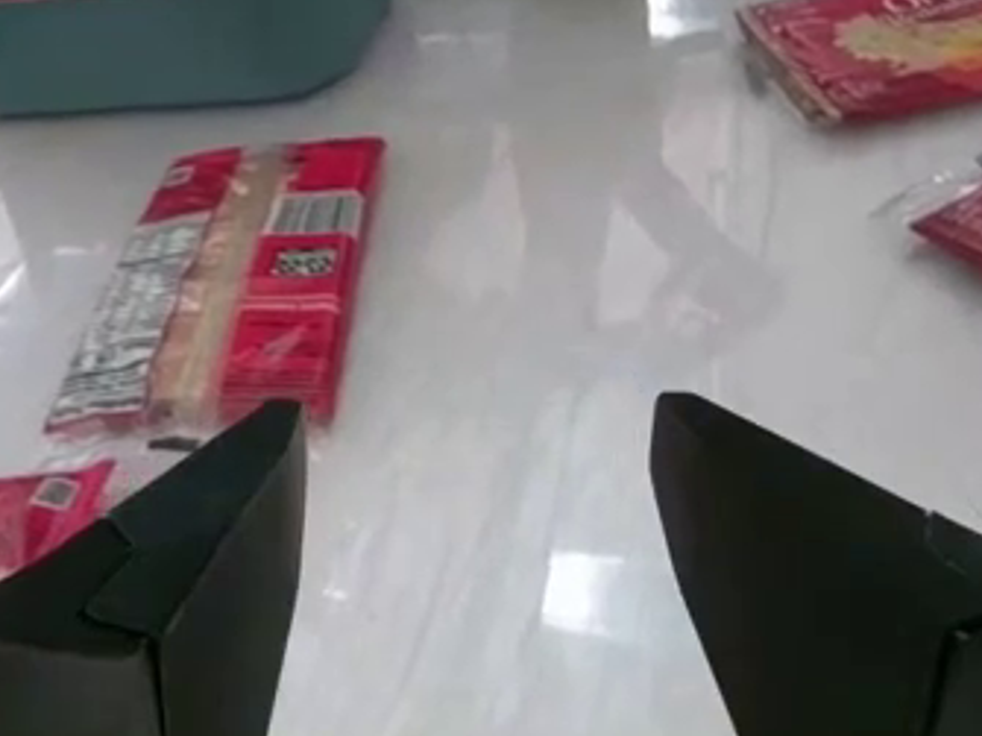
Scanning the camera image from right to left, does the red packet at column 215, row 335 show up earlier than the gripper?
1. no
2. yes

1. no

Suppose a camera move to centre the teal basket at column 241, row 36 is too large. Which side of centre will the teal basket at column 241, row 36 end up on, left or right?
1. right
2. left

1. right

